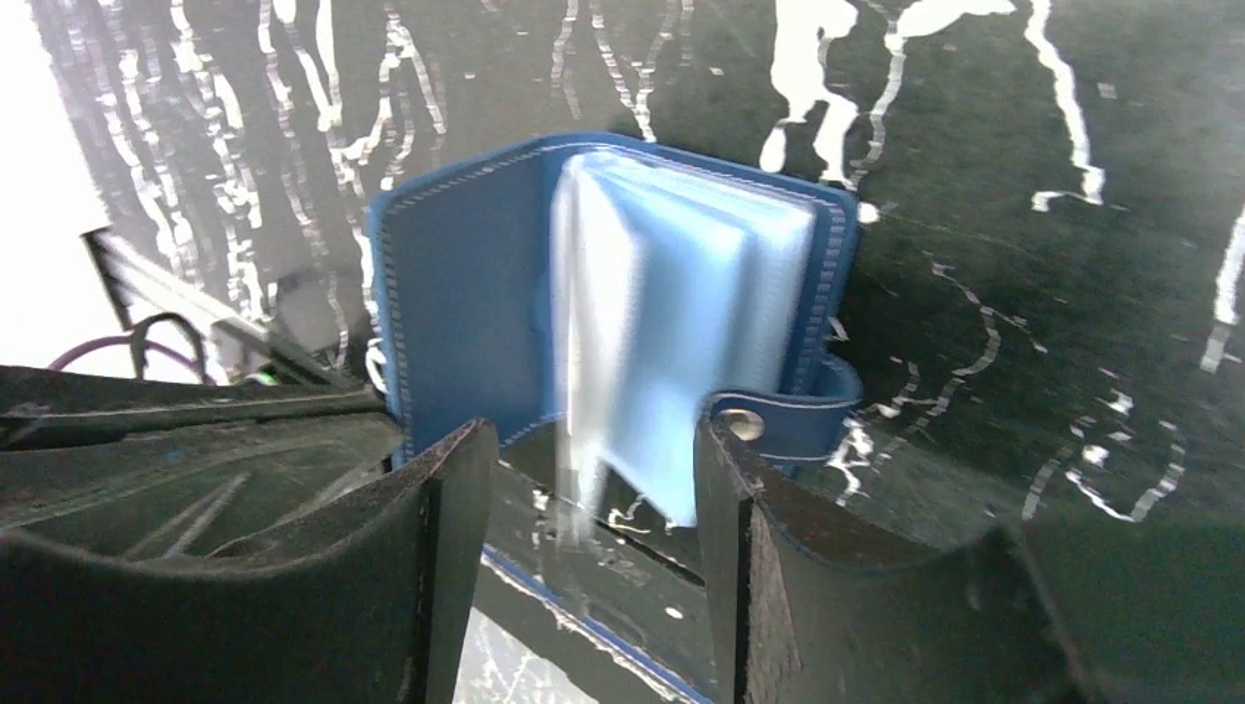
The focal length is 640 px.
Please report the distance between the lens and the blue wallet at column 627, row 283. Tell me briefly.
I'd say 16.3 cm.
